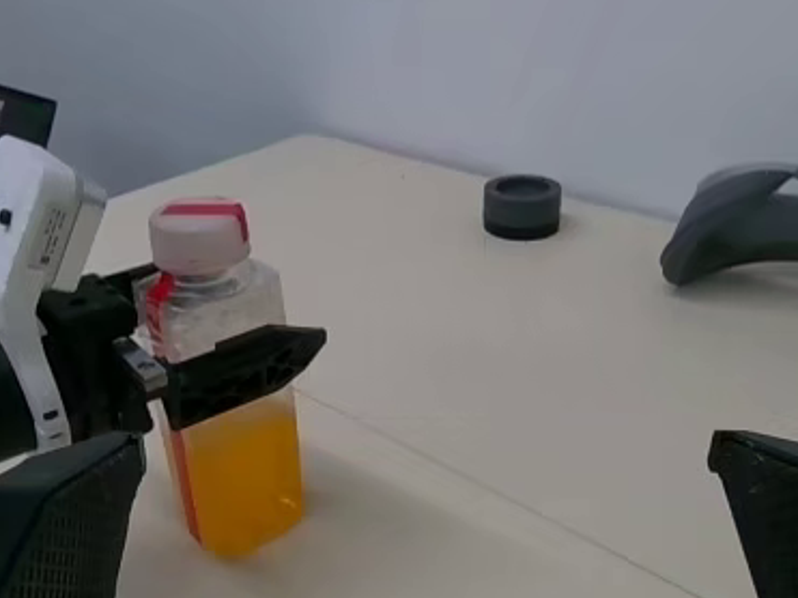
> Does the white cap seen at (196, 233) have a width larger than 20 millimetres?
yes
> How far off is the white cap seen at (196, 233) from the bottle seen at (235, 463)? Measure in mm. Digits only.
104
> What's the distance to the white cap seen at (196, 233) from the camera position? Measure in mm. Digits only.
324
